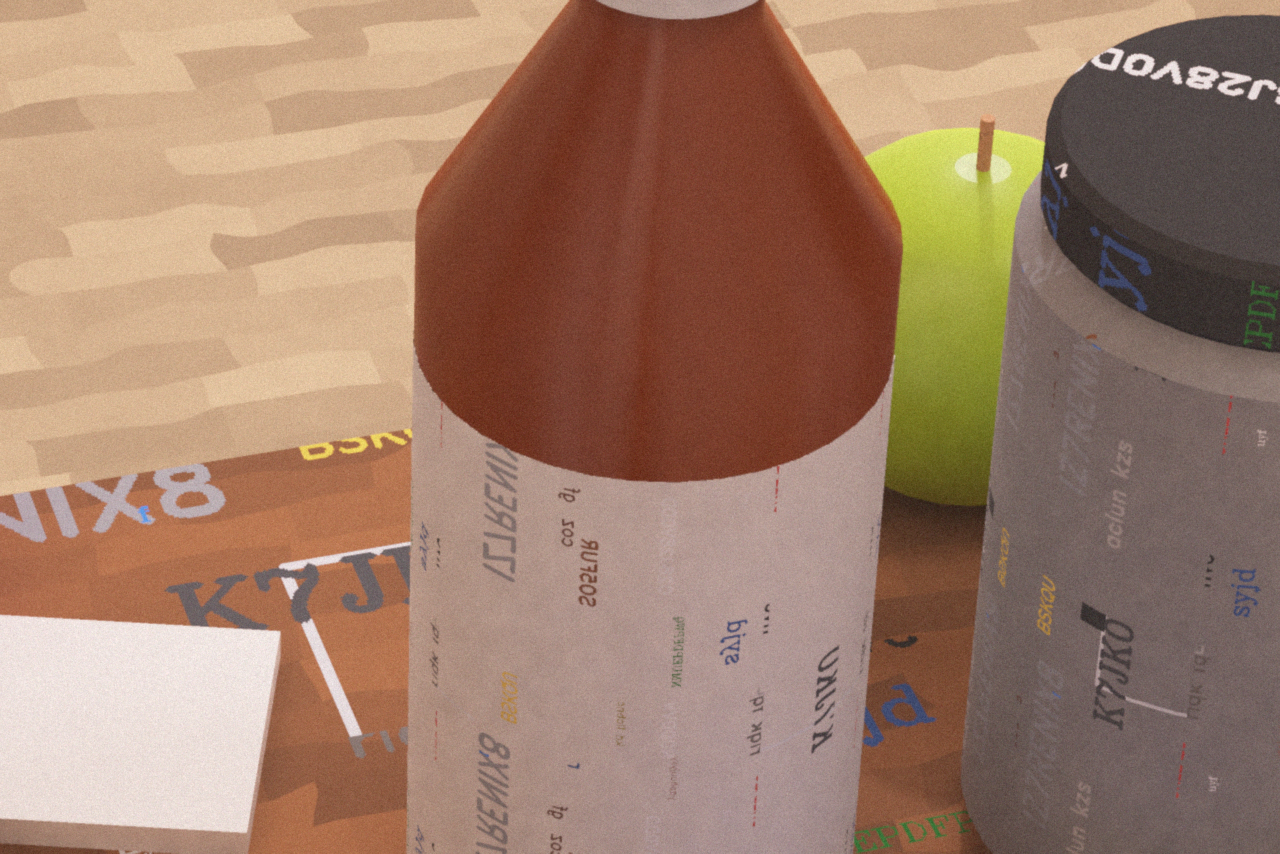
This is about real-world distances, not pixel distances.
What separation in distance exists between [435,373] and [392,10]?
6.157ft

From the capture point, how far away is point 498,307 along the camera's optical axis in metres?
0.676

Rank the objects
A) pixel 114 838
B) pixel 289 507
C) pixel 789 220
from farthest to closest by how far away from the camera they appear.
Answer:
pixel 289 507 > pixel 114 838 > pixel 789 220

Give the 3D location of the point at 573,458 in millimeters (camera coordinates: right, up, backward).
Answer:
(-9, -4, -681)

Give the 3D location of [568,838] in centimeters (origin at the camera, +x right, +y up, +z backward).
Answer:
(-1.0, -6.0, -72.2)

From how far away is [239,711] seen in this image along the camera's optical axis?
80.5cm

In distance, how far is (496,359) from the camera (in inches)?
26.74

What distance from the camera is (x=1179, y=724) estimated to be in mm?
741

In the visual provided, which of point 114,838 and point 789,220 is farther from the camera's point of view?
point 114,838

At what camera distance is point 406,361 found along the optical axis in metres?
2.306

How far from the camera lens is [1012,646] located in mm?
758

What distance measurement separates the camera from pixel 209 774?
0.792m

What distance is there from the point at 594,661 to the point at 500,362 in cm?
5.0

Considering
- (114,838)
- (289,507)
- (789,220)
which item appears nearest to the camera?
(789,220)

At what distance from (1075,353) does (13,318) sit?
164.5 cm

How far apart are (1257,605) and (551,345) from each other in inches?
4.79

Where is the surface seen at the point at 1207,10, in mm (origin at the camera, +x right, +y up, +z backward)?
(298, 219, -2587)

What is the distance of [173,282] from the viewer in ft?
7.713

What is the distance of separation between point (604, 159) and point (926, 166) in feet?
0.597

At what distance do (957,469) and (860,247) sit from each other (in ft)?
0.525

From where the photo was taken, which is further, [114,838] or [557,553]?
[114,838]

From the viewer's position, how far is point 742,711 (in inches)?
27.94
